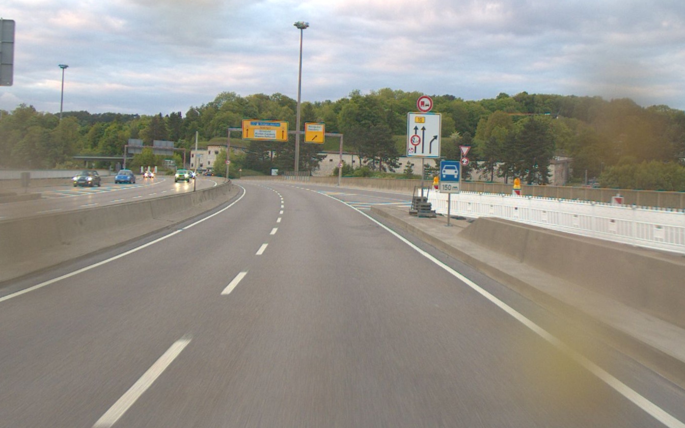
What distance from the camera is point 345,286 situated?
40.2ft

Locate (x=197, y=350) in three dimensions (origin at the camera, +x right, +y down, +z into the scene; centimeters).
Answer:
(-132, 119, 760)

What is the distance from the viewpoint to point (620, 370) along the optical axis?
272 inches

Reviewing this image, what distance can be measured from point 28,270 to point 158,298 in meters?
3.43

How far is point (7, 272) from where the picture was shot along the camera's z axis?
12.8 meters

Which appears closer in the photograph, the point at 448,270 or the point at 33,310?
the point at 33,310

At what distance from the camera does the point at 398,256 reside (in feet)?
57.0

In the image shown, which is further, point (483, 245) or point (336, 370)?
point (483, 245)

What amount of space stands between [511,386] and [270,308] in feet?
14.5

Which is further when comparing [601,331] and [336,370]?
[601,331]

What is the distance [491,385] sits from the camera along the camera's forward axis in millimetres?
6447

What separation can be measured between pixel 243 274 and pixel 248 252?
14.5 feet

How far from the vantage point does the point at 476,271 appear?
1437 centimetres

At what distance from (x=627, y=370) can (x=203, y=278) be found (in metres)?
7.89

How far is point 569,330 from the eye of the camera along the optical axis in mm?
8649

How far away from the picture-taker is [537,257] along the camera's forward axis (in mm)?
13584

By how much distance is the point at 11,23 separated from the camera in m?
39.4

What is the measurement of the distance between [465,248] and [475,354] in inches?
373

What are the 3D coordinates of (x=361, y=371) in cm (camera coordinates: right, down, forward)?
(15, 122, 673)

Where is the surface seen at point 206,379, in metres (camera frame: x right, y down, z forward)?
(-1.08, 1.25, 6.61)

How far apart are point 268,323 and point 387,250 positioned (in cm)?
996

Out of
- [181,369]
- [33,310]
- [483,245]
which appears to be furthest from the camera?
[483,245]

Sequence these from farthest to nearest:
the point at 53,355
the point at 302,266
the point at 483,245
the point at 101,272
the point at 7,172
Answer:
the point at 7,172 → the point at 483,245 → the point at 302,266 → the point at 101,272 → the point at 53,355
